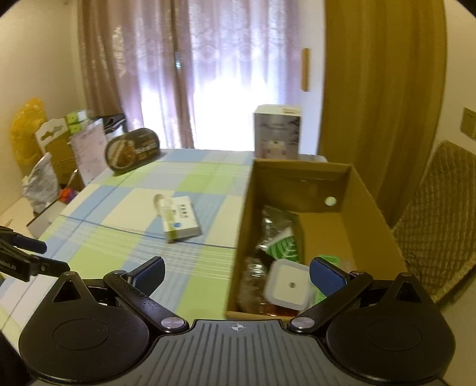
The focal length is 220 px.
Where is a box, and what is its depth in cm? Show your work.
Pixel: (276, 122)
Edge pixels: (254, 131), (299, 132)
Size in pixels = √((299 - 254)² + (132 - 131)²) = 45 px
True size ≈ 12.5 cm
Distance from the camera = focal length · true size / size in pixels = 220 · 12.5 / 45 = 61.1 cm
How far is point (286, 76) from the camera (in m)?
1.268
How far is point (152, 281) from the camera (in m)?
0.106
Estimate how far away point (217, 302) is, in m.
0.335
